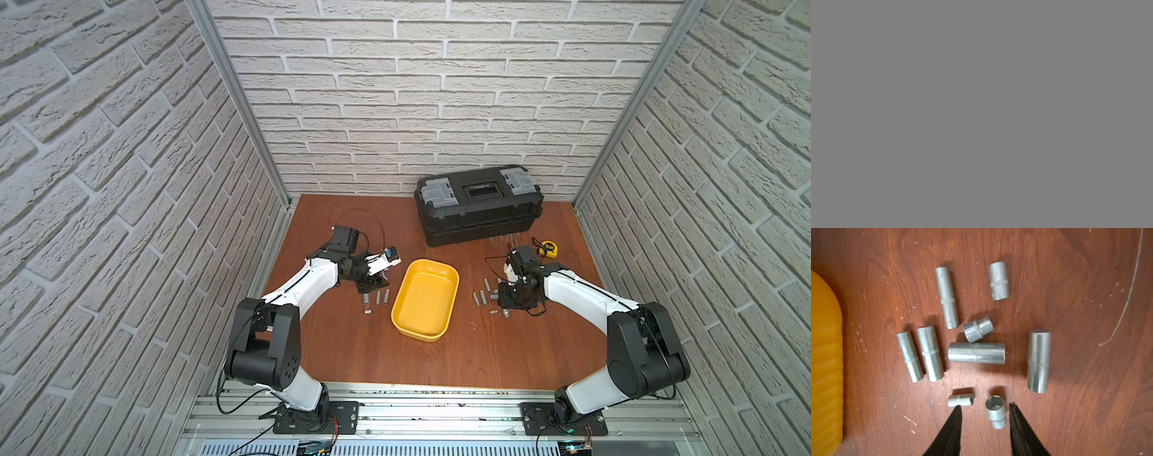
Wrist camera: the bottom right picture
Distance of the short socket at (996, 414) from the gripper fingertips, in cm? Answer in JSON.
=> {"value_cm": 2}
